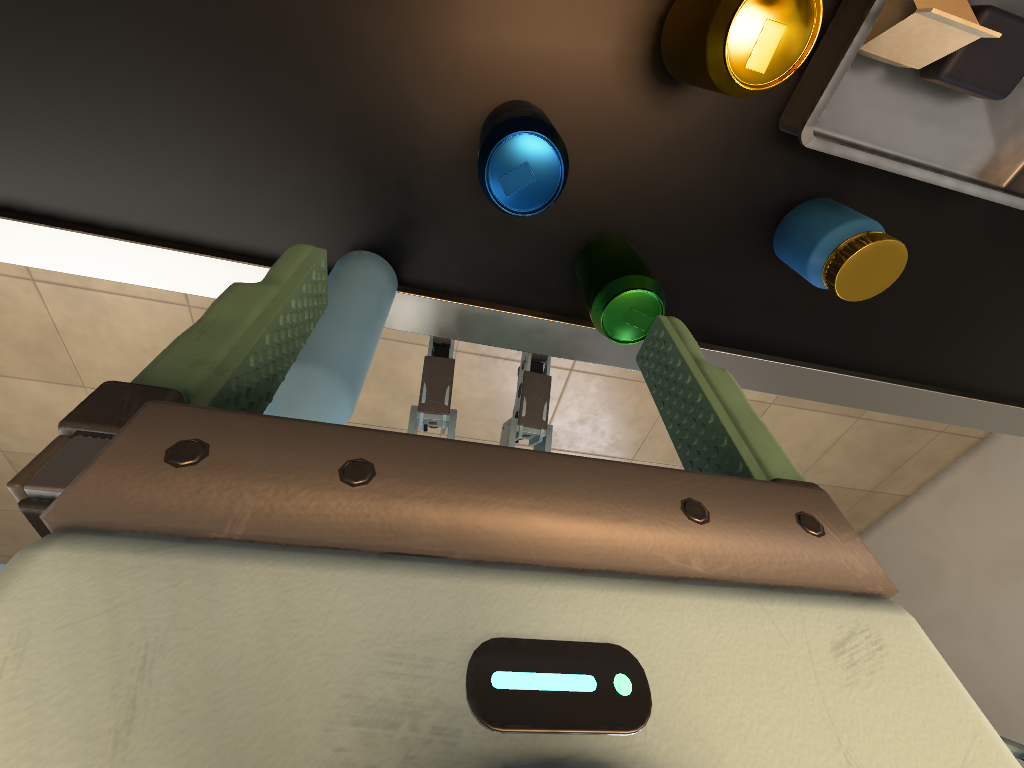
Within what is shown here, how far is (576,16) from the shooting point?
0.34m

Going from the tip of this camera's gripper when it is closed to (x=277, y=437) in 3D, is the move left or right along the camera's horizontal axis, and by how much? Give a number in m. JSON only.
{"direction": "left", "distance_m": 0.027}

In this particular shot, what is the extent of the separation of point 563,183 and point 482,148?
61mm

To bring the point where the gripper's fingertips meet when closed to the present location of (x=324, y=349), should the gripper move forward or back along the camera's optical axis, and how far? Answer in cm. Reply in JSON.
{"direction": "forward", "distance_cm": 16.2}

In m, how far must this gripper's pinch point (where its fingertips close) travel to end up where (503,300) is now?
0.35

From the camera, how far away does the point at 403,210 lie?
42.7 centimetres

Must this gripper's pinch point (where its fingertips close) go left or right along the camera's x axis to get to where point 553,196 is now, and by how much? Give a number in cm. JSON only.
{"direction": "right", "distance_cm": 3.5}

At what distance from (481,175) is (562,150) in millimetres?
58

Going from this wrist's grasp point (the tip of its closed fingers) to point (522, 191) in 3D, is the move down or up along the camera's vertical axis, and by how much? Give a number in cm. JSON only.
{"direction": "up", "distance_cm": 11.1}

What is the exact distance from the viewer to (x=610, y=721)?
4.2 centimetres

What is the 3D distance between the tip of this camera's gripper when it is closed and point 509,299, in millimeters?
349

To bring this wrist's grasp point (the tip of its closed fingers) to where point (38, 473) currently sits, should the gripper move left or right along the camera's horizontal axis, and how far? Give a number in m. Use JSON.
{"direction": "left", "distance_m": 0.059}

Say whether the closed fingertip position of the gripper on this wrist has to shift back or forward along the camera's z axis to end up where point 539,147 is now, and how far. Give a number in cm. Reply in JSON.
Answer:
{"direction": "forward", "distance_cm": 14.1}

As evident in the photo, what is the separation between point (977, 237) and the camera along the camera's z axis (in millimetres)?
468

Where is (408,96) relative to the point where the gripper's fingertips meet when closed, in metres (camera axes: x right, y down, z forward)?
(-0.082, -0.217, 0.218)

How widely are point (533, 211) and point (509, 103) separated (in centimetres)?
10.6

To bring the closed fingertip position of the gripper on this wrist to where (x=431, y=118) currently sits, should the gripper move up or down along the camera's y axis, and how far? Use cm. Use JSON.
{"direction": "up", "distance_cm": 20.5}

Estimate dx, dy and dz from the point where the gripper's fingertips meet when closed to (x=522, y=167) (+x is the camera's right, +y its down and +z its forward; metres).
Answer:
(0.012, -0.122, 0.148)

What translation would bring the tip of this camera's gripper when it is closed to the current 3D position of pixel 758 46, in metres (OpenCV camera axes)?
(0.153, -0.176, 0.111)

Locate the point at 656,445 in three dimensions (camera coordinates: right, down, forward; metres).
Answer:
(0.660, 0.281, 1.992)
